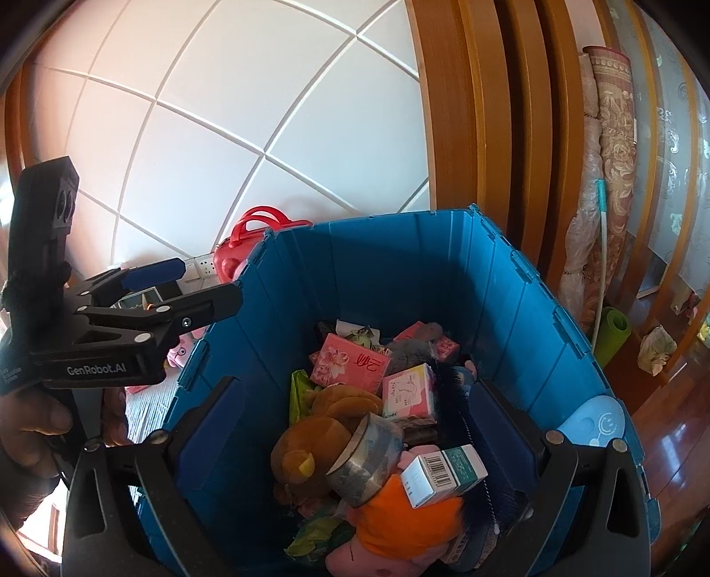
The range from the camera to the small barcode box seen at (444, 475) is seventeen centimetres.
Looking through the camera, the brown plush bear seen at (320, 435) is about twenty-eight centimetres away.
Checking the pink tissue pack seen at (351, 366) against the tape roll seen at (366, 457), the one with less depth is the tape roll.
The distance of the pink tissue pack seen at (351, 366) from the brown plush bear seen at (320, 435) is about sixteen centimetres.
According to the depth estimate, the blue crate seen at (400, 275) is fifty-five centimetres from the camera.
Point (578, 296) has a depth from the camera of seventy-nine centimetres.
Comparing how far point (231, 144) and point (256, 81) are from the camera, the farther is point (231, 144).
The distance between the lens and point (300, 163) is sixty-seven centimetres.
